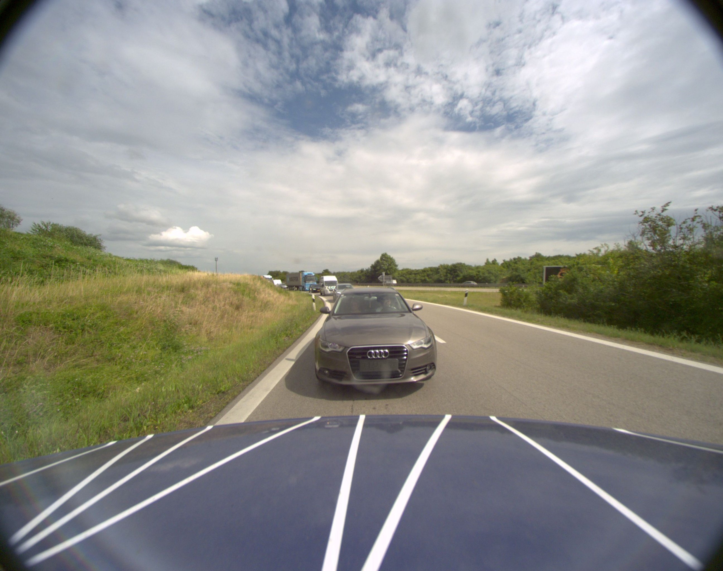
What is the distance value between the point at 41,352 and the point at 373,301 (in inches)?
256

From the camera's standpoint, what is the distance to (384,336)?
143 inches

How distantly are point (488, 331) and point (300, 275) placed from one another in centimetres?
4985

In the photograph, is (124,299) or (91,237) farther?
(91,237)

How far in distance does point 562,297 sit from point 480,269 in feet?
198

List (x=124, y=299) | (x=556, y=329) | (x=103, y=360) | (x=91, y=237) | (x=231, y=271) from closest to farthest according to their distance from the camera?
(x=103, y=360), (x=556, y=329), (x=124, y=299), (x=231, y=271), (x=91, y=237)

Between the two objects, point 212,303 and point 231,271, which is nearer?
point 212,303

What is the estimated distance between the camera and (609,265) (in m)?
14.1

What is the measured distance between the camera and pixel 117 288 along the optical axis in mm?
10435

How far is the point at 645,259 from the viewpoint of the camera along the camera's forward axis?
956cm

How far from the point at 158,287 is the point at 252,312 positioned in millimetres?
4469

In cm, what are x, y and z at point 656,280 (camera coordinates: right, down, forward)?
(1043, -26, 901)

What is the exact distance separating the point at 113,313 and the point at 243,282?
613 inches

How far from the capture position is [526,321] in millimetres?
9645

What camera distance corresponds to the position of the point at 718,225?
821 cm

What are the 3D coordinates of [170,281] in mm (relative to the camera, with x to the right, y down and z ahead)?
(-10048, -361, 13252)

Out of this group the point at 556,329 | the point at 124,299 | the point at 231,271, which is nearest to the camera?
the point at 556,329

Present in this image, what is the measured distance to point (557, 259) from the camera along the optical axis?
59.9 metres

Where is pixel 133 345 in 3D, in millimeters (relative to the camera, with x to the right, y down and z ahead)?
(-5951, 1491, 6587)

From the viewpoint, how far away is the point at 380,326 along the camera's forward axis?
14.4ft

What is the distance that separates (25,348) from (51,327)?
2.48 feet

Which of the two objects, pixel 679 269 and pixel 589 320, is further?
pixel 589 320

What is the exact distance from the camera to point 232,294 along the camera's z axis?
15.4 metres
